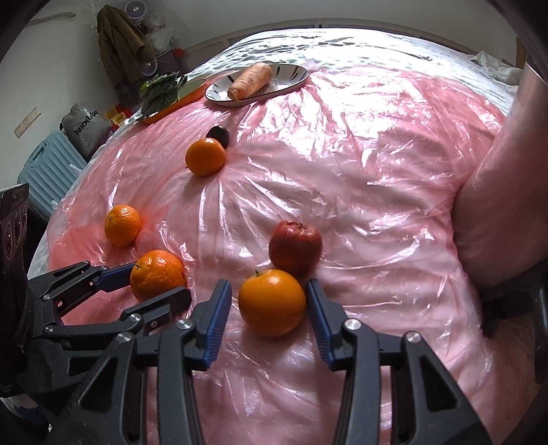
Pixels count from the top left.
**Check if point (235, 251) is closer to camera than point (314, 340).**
nope

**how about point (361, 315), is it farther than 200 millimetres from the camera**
nope

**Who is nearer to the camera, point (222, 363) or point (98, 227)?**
point (222, 363)

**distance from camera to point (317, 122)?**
199 millimetres

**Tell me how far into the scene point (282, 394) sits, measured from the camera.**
86 millimetres

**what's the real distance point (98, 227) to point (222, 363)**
229 millimetres

